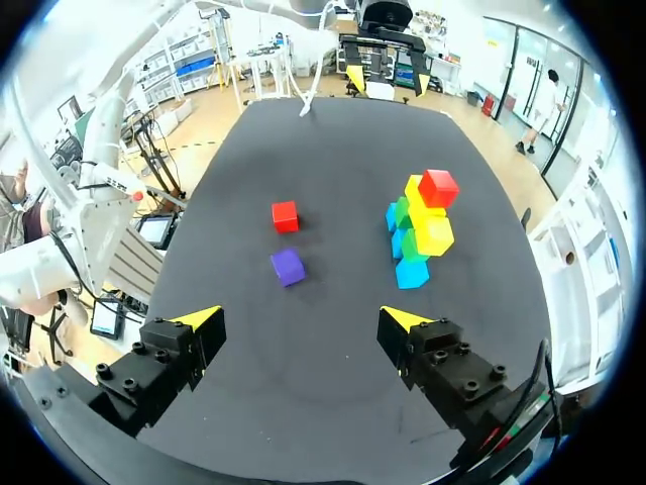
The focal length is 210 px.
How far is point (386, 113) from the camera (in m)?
0.507
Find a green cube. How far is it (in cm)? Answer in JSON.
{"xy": [402, 219], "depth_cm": 24.1}
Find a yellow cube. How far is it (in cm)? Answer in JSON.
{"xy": [434, 237], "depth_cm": 18.0}
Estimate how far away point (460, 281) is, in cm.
23.8
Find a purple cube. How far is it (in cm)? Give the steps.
Pixel: (286, 262)
Edge pixels: (281, 250), (295, 282)
Span in the image = sqrt((295 - 281)^2 + (282 - 250)^2) = 35 px
Physical span: about 4.0 cm
Distance from the camera = focal length * physical span / span in the image = 210 * 4.0 / 35 = 24.0 cm
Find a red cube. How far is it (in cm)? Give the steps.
Pixel: (284, 211)
Edge pixels: (283, 203), (287, 232)
Span in the image = sqrt((287 - 283)^2 + (232 - 203)^2) = 29 px
Physical span: about 3.9 cm
Distance from the camera = focal length * physical span / span in the image = 210 * 3.9 / 29 = 28.2 cm
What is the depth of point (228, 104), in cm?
247.5
